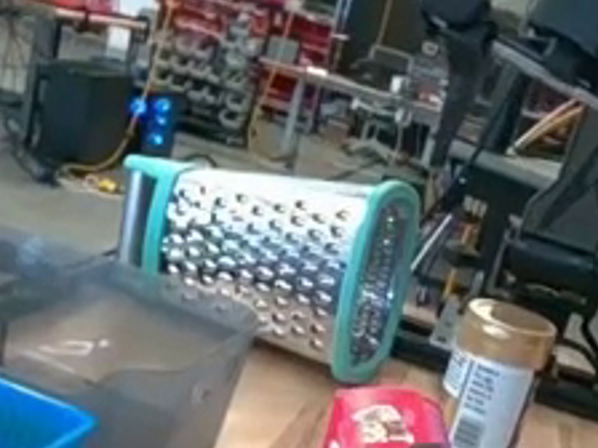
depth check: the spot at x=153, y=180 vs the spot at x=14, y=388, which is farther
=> the spot at x=153, y=180
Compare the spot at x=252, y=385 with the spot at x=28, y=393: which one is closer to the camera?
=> the spot at x=28, y=393
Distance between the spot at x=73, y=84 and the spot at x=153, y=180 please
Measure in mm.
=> 3400mm
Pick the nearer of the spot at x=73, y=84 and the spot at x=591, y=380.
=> the spot at x=591, y=380
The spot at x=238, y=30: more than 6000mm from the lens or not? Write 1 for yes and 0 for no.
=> 0
